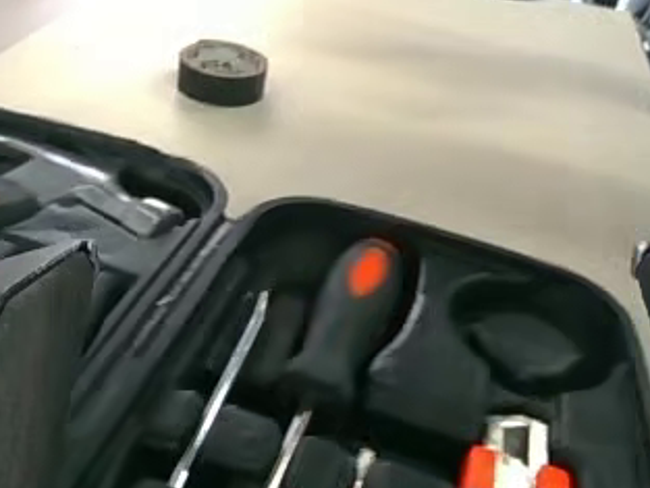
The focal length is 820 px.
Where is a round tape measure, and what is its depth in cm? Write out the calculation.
Pixel: (223, 73)
Edge pixels: (180, 67), (264, 79)
Apparent span = sqrt((264 - 180)^2 + (79 - 67)^2) = 85 px
Physical span: about 4.6 cm
Depth = focal length * physical span / apparent span = 820 * 4.6 / 85 = 44.4 cm
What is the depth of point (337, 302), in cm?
26.7
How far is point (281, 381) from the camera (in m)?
0.239
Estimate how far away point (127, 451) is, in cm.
20.7
